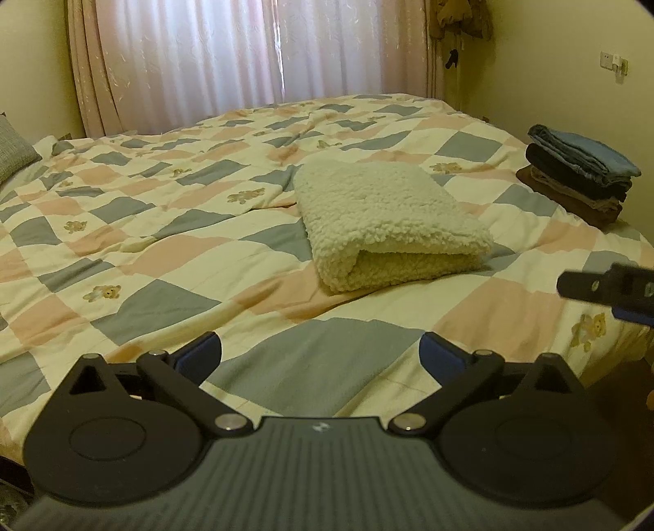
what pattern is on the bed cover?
grey, peach and cream checks with small flower or bear-like motifs

What distance separates the point at 126,108 from the camera in meters? A rough figure will do. Digits only.
1.6

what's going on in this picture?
A black gripper faces a bed with a folded cream fleece item in the middle and a stack of dark folded clothes near the right edge, with a curtained window behind.

Could you check which is nearer to the camera, the quilt at pixel 164,229 or the point at 216,54?
quilt at pixel 164,229

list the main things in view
bed, fleece item, folded clothes, pillow, curtains, gripper

What's the z-distance of the point at 389,284 from the camera in meters? A rough figure will do. Digits only.
0.4

